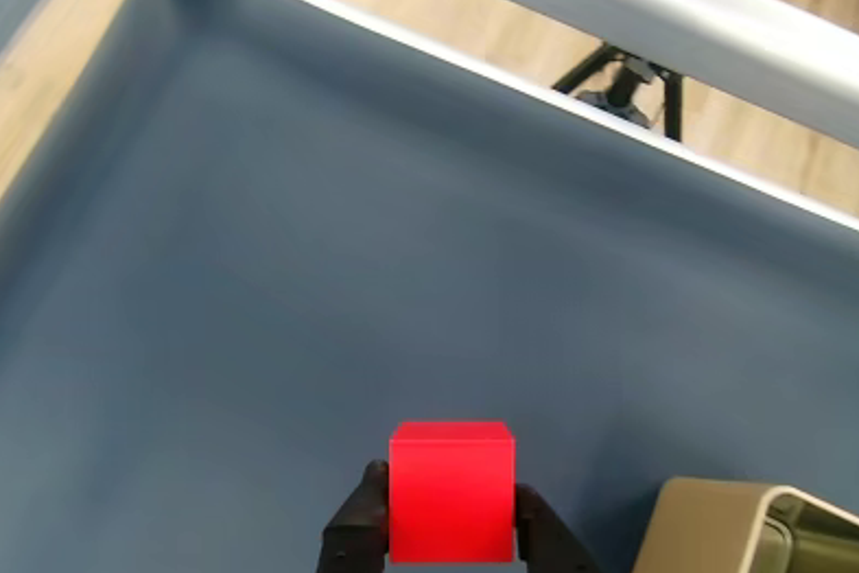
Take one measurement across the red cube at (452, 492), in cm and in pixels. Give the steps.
Actual span ≈ 3.2 cm
Edge pixels: (390, 492), (512, 492)
Apparent span = 512 − 390 = 122 px
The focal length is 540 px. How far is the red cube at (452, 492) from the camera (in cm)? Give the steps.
Distance from the camera = focal length × actual span ÷ apparent span = 540 × 3.2 ÷ 122 = 14.2 cm
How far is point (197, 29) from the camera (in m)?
0.307
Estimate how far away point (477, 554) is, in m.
0.141
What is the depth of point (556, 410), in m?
0.296
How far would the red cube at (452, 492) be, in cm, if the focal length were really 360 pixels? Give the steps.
Distance from the camera = focal length × actual span ÷ apparent span = 360 × 3.2 ÷ 122 = 9.4 cm
